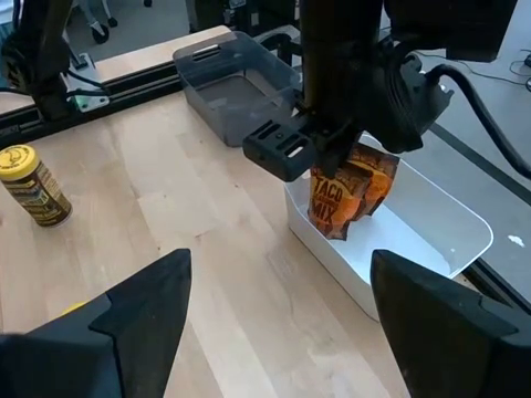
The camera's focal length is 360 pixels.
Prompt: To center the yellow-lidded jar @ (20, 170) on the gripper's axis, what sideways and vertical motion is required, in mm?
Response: left: 268 / down: 54

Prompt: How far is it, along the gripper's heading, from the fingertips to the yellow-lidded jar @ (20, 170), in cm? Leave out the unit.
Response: 29.1

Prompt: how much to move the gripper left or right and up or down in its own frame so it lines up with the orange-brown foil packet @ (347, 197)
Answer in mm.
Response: right: 96 / down: 75

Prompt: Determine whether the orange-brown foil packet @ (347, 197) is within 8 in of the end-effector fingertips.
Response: No

